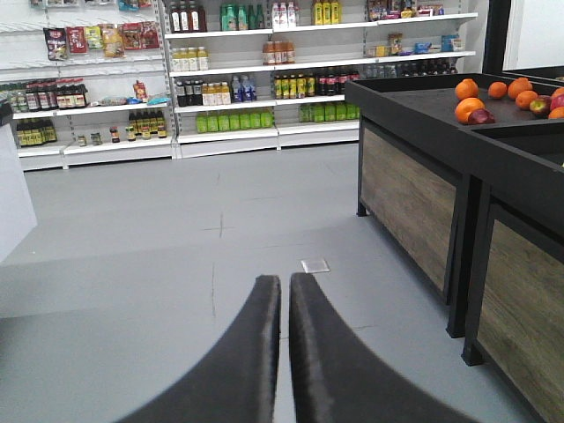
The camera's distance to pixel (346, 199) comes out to 2.82 m.
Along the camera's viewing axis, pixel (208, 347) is 1.56 m out.
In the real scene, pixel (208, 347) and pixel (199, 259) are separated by 0.67 m, point to point.
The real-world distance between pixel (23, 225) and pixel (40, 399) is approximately 0.68 m.
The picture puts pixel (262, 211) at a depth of 2.70 m.
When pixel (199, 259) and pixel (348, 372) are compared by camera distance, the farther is pixel (199, 259).
